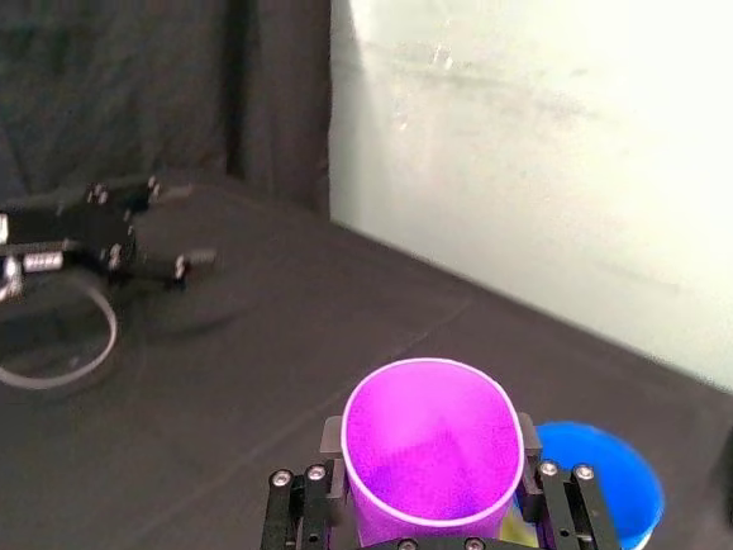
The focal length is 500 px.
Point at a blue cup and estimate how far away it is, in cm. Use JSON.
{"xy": [628, 482], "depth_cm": 22.7}
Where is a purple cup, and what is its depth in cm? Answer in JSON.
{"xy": [432, 437], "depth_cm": 19.6}
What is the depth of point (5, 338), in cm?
42.0
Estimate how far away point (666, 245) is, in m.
0.649
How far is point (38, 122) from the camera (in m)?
0.674
